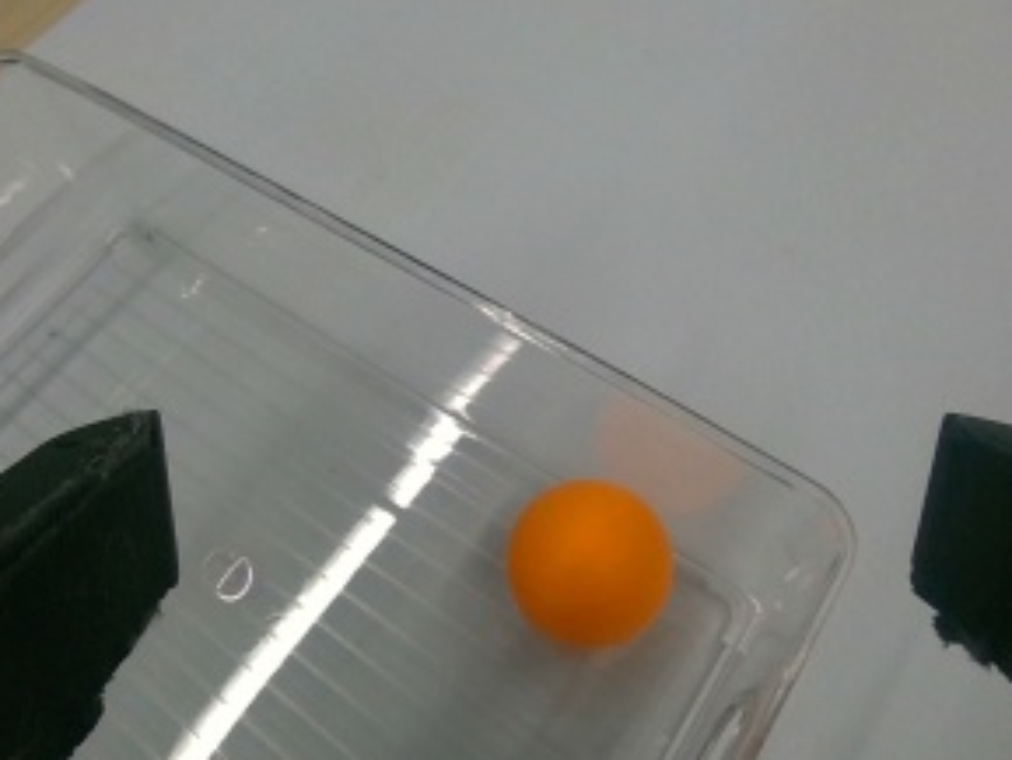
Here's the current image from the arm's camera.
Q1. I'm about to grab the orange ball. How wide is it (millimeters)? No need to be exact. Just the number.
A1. 38

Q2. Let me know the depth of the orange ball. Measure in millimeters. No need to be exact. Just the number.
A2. 176

